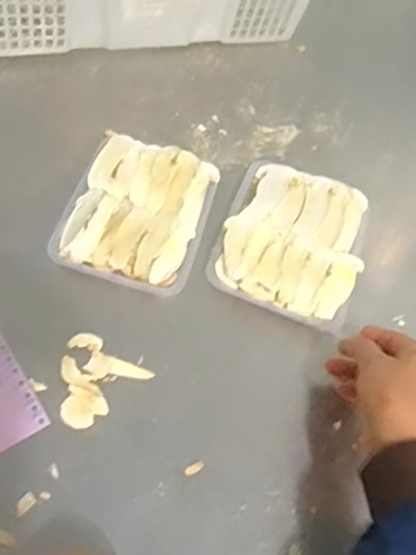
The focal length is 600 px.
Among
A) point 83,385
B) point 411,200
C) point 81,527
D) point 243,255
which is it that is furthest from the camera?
point 411,200

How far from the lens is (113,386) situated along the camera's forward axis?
514 mm

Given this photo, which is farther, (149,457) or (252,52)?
(252,52)

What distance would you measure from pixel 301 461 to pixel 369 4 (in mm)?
705

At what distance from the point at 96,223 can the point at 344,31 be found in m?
0.512

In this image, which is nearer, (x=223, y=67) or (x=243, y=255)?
(x=243, y=255)

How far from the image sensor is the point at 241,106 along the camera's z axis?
733 mm

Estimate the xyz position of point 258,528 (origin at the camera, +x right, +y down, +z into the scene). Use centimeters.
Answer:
(3.7, 18.9, 47.7)

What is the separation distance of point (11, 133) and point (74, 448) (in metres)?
0.363

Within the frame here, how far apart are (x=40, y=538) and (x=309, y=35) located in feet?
2.328

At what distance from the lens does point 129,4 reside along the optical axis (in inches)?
27.02

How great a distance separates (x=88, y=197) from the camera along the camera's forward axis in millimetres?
590

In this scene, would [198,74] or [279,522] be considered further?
[198,74]

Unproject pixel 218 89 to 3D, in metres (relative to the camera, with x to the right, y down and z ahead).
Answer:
(0.013, -0.239, 0.746)

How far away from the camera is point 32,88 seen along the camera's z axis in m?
0.702

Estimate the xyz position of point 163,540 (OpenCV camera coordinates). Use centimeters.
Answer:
(-3.4, 19.4, 46.2)

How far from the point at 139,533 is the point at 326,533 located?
0.142 meters

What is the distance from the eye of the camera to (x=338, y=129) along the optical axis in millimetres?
742

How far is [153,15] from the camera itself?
2.331 ft

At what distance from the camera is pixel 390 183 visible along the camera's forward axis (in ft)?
2.328

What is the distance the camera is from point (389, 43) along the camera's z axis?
853 millimetres

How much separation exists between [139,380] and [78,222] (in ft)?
0.538

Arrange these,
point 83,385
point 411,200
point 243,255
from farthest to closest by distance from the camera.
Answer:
point 411,200
point 243,255
point 83,385
